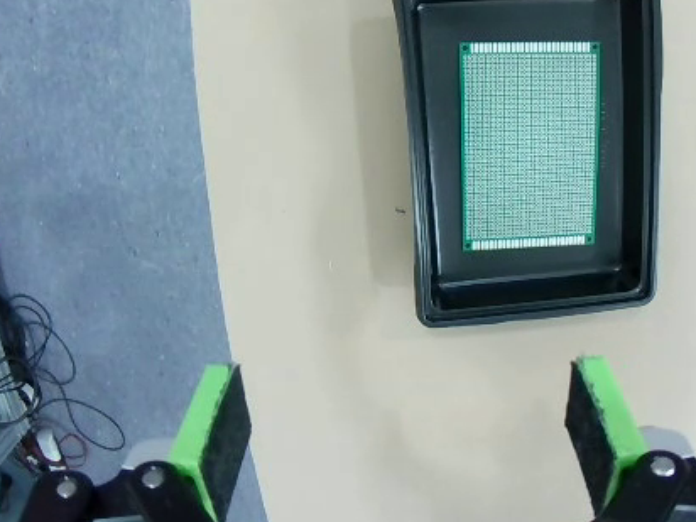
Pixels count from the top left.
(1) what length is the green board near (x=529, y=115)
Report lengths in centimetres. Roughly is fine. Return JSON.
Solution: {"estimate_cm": 12}
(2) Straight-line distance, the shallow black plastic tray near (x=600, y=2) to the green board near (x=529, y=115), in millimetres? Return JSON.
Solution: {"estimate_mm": 75}
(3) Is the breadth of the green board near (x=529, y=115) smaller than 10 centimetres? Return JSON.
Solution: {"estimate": true}
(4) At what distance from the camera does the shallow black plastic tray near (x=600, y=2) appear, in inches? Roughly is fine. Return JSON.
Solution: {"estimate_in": 12}
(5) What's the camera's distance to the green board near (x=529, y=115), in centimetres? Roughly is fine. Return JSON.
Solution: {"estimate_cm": 33}
